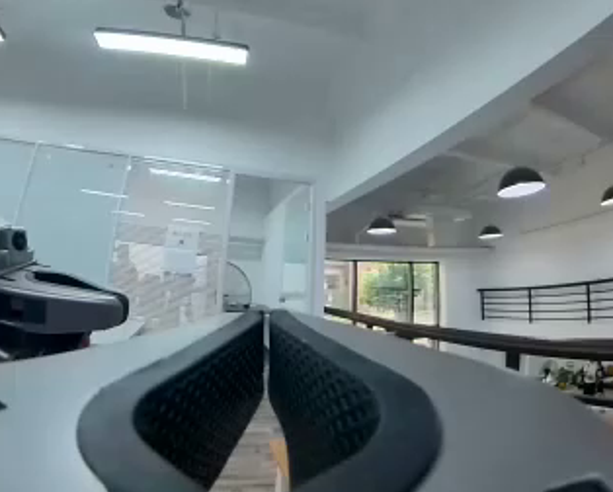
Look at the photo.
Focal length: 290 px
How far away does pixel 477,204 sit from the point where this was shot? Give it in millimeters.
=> 6593mm.
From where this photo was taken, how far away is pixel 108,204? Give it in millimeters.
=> 2460mm.
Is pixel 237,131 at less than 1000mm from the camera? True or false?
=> False.
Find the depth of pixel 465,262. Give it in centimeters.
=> 726.5cm.
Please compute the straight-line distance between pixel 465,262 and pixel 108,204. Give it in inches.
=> 301.6in.
